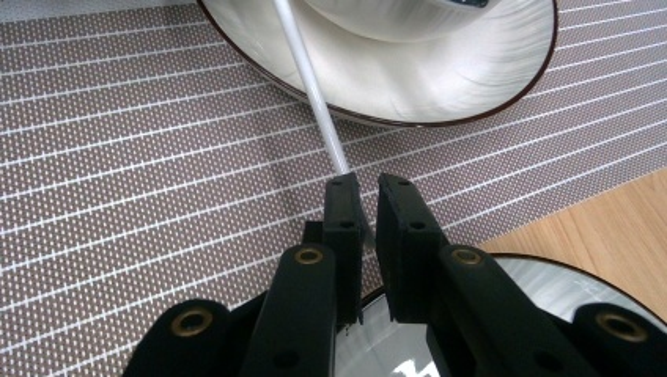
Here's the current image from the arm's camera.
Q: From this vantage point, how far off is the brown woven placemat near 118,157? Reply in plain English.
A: Somewhere near 13.4cm.
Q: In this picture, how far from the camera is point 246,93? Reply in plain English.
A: About 15.4cm from the camera.
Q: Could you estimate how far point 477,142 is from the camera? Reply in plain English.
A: Approximately 17.4cm.
